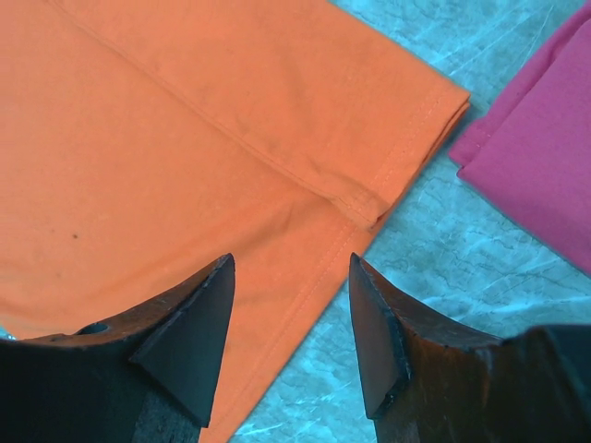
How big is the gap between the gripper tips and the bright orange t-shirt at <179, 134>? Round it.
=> The gap is 15 cm.
